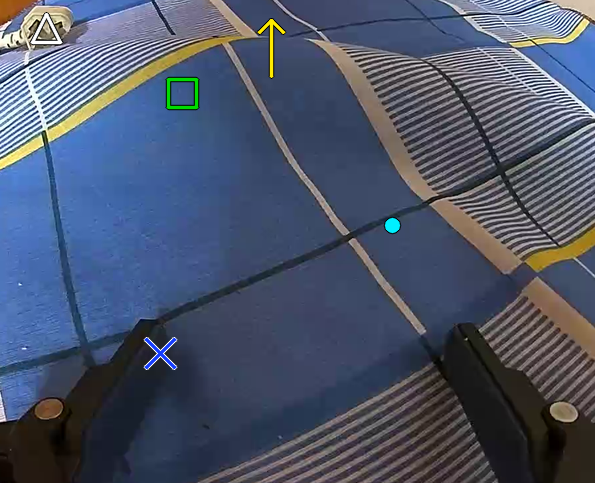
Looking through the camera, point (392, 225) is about 14.5 centimetres away.
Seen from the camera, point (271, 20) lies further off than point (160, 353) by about 13.4 centimetres.
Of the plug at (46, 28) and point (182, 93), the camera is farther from the plug at (46, 28).
